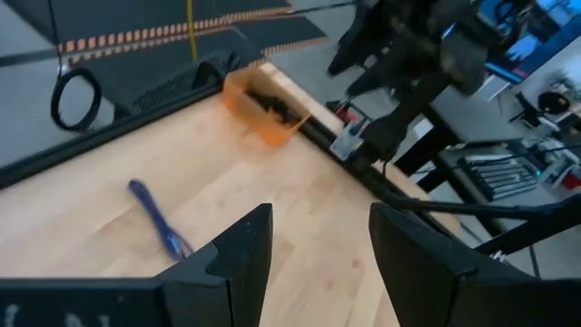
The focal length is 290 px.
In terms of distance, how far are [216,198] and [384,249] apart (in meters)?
0.449

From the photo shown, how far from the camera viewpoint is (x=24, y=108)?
1294 millimetres

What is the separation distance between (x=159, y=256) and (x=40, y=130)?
1.287 m

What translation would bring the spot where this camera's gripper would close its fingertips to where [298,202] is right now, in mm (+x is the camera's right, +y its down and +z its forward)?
(1, 54, 489)

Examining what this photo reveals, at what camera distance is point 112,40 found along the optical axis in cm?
179.4

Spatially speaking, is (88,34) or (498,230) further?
(88,34)

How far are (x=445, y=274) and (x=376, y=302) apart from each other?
0.544 metres

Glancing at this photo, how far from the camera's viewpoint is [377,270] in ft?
1.938

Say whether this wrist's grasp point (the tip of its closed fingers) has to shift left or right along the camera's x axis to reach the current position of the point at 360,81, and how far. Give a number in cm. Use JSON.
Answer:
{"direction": "right", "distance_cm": 5.6}

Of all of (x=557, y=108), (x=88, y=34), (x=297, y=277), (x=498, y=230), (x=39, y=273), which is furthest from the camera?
(x=557, y=108)

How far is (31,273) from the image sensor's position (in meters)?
0.328

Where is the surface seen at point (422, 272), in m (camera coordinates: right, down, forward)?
(0.031, 0.025, 0.070)

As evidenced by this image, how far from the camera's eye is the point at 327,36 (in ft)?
11.952

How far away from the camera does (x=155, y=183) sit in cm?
47.0

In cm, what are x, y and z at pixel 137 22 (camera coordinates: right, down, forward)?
(-108.0, -100.0, 202.2)

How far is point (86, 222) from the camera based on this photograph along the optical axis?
1.269 feet

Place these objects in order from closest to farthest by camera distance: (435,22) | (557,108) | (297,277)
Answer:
(435,22) → (297,277) → (557,108)

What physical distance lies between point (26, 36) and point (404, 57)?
6.660 ft

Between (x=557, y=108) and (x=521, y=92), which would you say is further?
(x=521, y=92)

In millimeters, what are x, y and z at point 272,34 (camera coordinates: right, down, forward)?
(-202, -1331, 2950)

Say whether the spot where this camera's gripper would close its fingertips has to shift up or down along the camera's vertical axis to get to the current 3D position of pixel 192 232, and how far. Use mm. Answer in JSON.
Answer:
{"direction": "down", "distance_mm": 83}

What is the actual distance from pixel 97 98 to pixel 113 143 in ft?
3.850

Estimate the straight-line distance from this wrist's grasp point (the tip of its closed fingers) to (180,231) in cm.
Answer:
38.7

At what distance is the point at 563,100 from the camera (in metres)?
3.723

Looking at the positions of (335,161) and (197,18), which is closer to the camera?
(335,161)

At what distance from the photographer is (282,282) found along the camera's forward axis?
47.5 cm

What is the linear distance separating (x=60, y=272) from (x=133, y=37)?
1.994 metres
